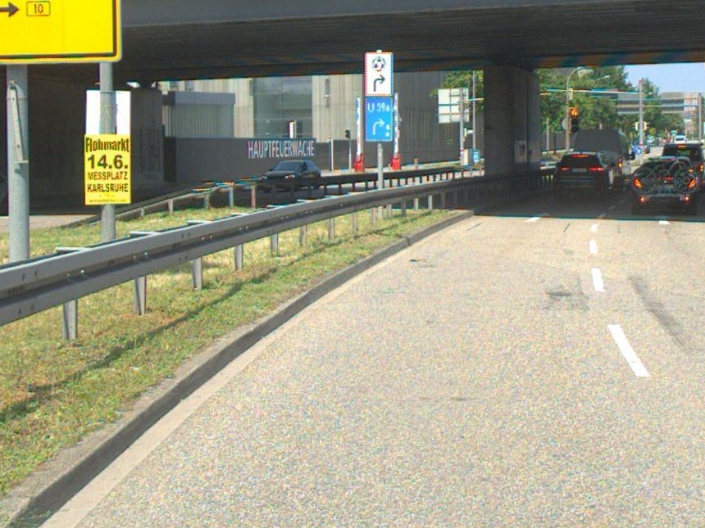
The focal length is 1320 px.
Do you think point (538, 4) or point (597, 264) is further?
point (538, 4)

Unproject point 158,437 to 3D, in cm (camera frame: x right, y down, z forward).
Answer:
(-111, 94, 772)

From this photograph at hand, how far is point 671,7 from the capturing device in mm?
32472

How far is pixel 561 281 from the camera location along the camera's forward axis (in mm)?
17166

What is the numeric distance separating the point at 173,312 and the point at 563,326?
12.2ft

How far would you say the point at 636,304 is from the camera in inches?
581

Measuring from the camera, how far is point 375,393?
29.9 ft

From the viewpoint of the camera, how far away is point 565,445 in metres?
7.61

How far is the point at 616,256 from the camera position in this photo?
70.8ft

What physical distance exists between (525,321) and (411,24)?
76.3 ft

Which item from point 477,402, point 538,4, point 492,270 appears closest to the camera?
point 477,402

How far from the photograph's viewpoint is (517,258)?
68.5 ft

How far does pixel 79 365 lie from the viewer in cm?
924

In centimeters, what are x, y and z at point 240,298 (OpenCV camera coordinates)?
(-111, 32, 1325)

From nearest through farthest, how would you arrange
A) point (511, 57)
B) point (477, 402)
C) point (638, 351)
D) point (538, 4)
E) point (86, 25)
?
point (477, 402) < point (638, 351) < point (86, 25) < point (538, 4) < point (511, 57)

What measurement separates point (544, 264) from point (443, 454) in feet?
42.1

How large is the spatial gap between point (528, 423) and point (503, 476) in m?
1.43

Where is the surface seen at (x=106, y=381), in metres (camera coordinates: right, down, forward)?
(-1.56, 0.71, 8.59)

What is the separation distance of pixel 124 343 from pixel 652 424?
13.5ft

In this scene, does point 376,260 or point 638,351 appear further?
point 376,260

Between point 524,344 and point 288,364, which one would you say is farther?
point 524,344

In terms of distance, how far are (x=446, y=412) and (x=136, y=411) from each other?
78.9 inches

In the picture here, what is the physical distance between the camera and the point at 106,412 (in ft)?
25.0
